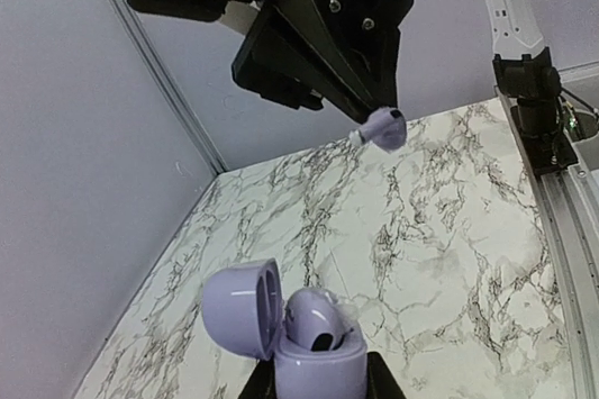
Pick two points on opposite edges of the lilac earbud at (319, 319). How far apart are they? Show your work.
Physical span: about 1.4 cm
Opposite edges: (284, 319), (344, 319)
Span in pixels = 344 - 284 = 60 px
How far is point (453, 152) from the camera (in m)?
0.599
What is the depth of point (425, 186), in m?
0.560
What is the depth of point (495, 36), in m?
0.451
